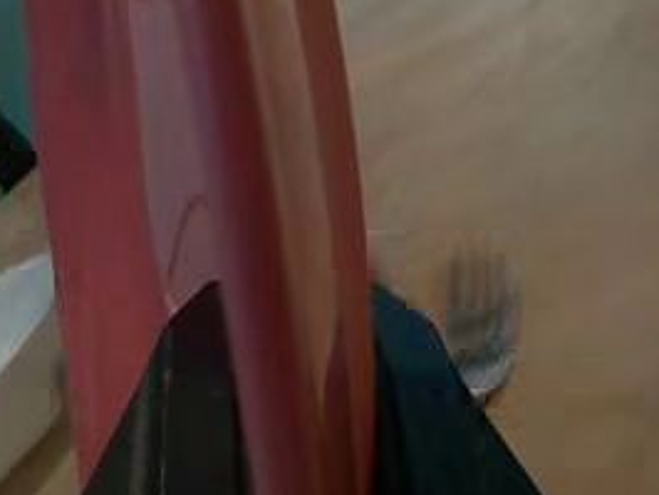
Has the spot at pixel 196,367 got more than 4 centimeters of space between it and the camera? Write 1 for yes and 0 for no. 1
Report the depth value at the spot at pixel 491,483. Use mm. 76 millimeters
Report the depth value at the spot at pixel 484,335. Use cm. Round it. 28 centimeters
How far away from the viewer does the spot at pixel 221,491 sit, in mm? 71 millimeters
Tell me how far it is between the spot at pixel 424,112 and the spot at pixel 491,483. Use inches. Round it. 14 inches
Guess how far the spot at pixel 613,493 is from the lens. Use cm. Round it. 22 centimeters
